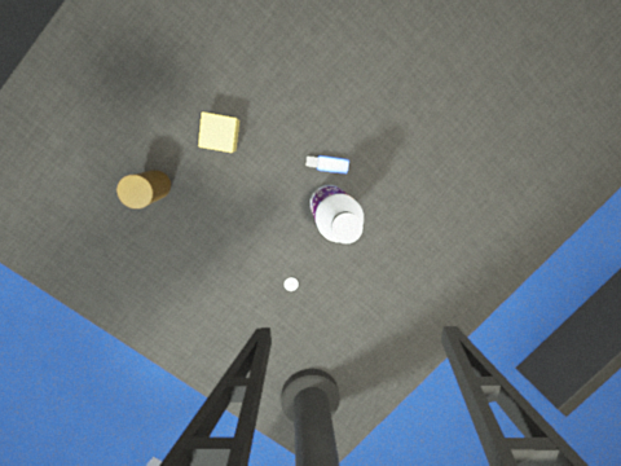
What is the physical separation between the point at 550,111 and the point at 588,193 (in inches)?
5.41

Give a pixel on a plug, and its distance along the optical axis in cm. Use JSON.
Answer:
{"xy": [329, 163], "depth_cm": 47.8}

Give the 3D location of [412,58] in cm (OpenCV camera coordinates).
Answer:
(13.0, -22.2, 46.7)

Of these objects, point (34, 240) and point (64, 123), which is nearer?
point (64, 123)

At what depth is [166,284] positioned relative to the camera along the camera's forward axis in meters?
0.52

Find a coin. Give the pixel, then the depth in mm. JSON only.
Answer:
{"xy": [291, 284], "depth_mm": 528}

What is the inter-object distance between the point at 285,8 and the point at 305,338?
1.453 ft

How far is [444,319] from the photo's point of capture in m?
0.56

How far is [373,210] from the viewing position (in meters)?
0.51

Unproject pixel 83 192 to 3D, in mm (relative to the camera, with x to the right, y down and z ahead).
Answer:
(-291, -52, 478)

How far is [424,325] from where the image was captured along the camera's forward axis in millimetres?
563

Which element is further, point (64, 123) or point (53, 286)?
point (53, 286)

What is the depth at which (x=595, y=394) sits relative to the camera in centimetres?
166.0

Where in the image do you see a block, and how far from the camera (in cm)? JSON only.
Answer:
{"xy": [219, 132], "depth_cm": 43.5}

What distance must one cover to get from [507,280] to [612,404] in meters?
1.74

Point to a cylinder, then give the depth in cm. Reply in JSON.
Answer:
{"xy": [144, 188], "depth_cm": 41.3}

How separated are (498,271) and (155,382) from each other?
55.11 inches

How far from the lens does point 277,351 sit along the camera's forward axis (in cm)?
55.5

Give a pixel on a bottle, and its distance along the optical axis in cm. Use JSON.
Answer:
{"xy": [337, 214], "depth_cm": 37.1}

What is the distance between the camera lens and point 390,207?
0.51 metres

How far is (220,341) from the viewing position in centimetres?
54.3
